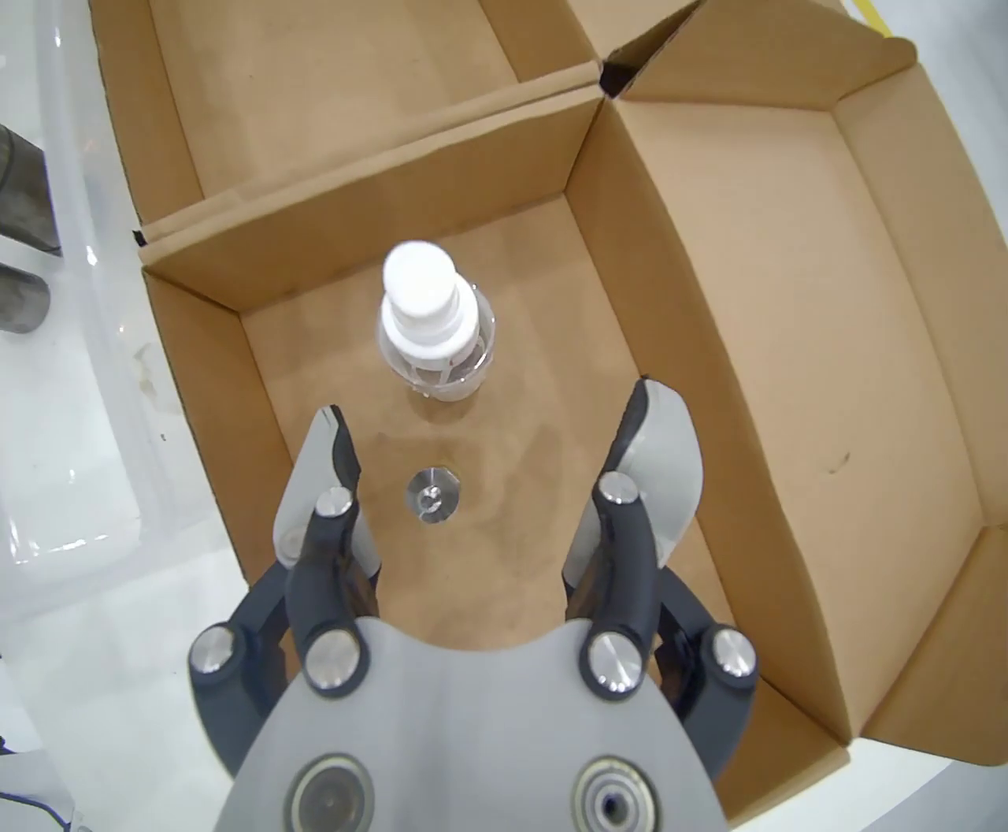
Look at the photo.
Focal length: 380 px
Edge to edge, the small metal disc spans three centimetres.
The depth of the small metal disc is twenty-one centimetres.
